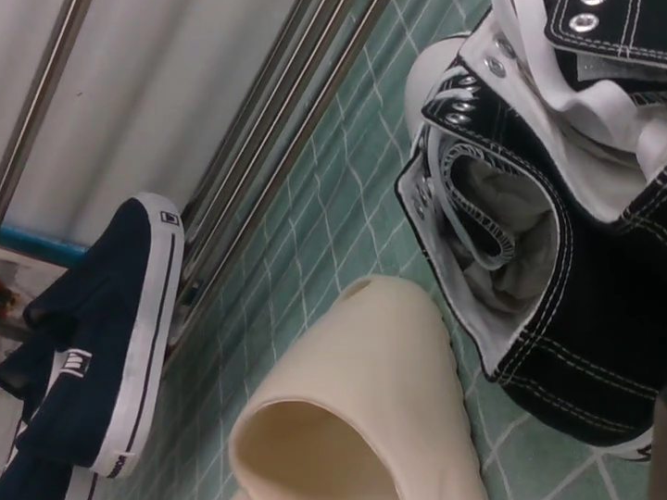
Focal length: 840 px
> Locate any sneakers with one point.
(570, 306)
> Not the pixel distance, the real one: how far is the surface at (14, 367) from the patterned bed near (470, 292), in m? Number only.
Not in this picture.
